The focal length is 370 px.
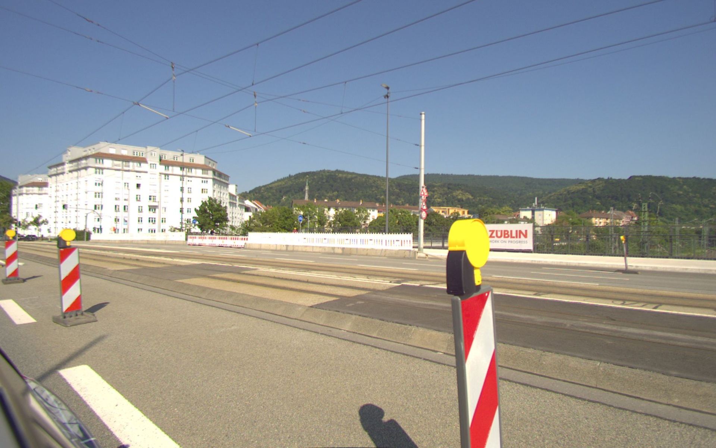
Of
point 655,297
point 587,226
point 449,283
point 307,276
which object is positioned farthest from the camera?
point 587,226

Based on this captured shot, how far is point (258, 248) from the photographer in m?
32.1

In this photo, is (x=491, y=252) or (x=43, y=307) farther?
(x=491, y=252)

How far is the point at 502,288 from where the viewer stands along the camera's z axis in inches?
323

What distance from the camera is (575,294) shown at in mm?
7601

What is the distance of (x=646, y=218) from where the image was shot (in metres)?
36.0

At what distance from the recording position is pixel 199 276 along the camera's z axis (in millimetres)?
10405

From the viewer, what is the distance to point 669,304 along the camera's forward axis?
646cm

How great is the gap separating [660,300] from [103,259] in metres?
20.5

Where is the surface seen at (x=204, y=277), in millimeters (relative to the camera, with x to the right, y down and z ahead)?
(-4113, 1474, 10311)

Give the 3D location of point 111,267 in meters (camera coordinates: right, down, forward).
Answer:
(-8.53, 1.54, 13.18)

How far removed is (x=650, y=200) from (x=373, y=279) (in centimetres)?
3894

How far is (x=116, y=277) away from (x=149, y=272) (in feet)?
3.03

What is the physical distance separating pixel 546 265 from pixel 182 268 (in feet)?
57.7

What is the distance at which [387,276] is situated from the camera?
1069 cm

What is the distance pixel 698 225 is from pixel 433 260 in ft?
46.1

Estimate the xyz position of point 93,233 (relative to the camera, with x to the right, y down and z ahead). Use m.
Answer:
(-52.97, 2.10, 76.12)

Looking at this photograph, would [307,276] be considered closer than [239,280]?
No

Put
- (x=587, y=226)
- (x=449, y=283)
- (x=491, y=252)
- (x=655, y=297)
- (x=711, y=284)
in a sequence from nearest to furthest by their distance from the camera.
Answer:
(x=655, y=297)
(x=449, y=283)
(x=711, y=284)
(x=587, y=226)
(x=491, y=252)

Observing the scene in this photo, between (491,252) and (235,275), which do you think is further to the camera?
(491,252)

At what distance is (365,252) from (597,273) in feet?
43.0

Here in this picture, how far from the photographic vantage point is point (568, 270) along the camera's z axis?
16.0 meters

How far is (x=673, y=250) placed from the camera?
67.5ft
